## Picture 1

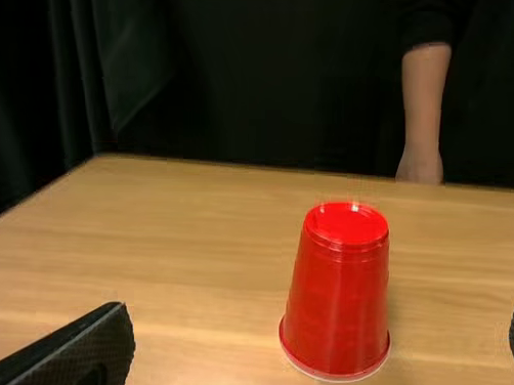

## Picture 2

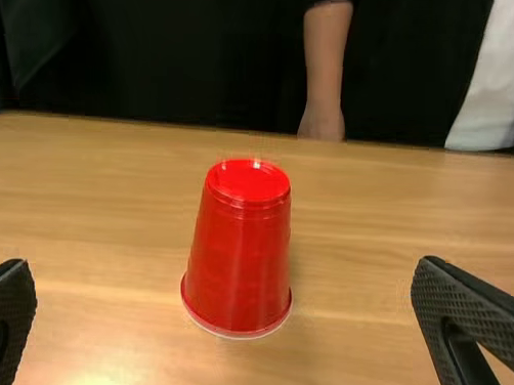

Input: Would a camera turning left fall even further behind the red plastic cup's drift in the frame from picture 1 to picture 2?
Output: no
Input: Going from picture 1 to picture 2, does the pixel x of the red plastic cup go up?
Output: no
